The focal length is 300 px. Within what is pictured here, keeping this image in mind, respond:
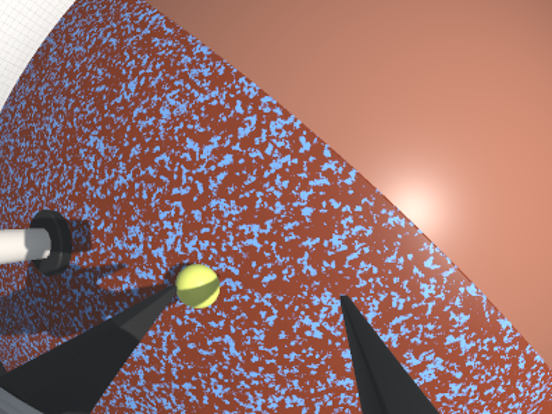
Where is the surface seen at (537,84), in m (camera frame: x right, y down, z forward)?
(1.005, -0.474, 0.767)

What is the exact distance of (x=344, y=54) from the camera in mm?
916

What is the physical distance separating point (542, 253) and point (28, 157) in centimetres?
142.2

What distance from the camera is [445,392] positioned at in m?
0.241

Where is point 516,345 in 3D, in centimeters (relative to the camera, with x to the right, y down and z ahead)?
(25.9, 15.7, 22.7)

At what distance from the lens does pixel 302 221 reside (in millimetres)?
277

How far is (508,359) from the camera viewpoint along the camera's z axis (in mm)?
228

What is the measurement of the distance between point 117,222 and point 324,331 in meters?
0.256

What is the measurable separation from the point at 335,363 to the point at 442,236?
0.739 m

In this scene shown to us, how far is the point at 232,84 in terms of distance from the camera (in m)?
0.296

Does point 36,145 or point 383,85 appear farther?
point 383,85

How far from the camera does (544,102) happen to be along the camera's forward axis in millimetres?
761

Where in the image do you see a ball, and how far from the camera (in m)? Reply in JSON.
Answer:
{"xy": [198, 286], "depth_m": 0.252}

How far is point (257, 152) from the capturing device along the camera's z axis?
0.288 meters

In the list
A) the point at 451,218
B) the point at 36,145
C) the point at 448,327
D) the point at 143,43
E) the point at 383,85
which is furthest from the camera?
the point at 383,85

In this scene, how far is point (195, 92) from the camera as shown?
0.304 m

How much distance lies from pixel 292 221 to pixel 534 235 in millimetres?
1013
